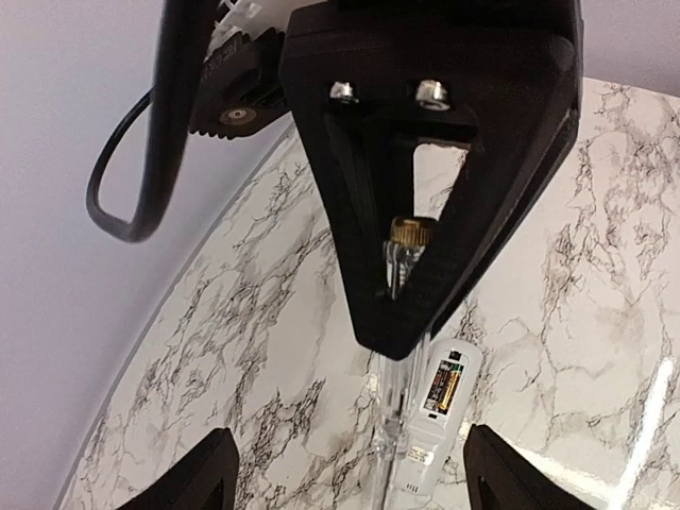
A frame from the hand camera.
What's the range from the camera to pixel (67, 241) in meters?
0.408 m.
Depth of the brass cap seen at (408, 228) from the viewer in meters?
0.085 m.
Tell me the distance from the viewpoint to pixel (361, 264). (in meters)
0.086 m.
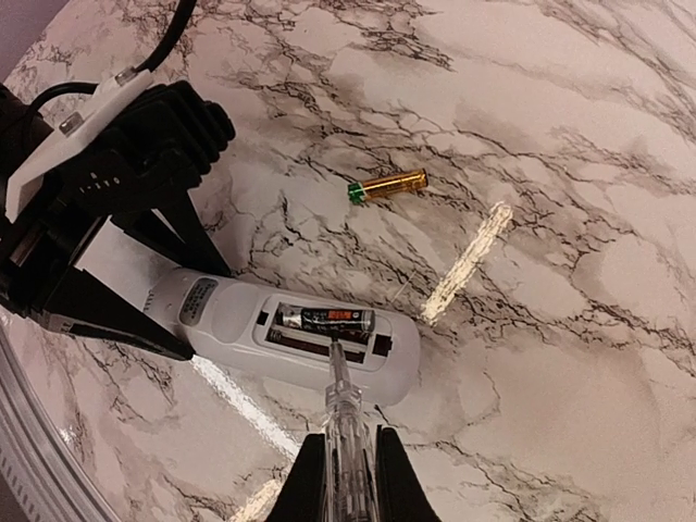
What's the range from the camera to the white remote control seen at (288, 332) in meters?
0.168 m.
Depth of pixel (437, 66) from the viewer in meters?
0.213 m.
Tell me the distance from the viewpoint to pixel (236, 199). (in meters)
0.219 m.
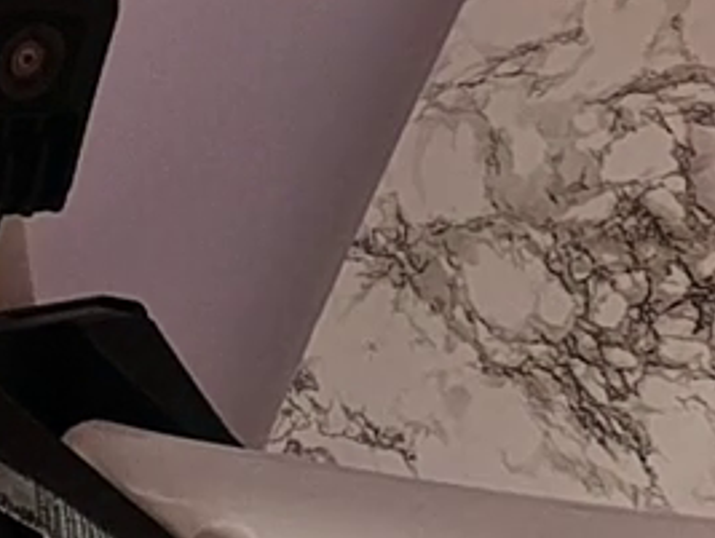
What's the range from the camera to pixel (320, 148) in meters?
0.800 m.
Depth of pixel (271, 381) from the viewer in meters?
0.818 m.
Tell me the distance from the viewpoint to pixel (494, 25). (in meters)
0.710 m.
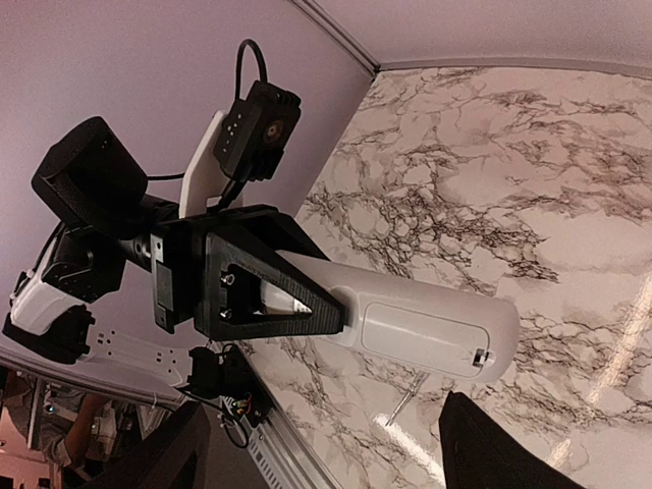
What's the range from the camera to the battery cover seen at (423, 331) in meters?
0.153 m.
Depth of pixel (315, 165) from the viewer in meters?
0.829 m.
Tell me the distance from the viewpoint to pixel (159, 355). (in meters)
0.513 m.
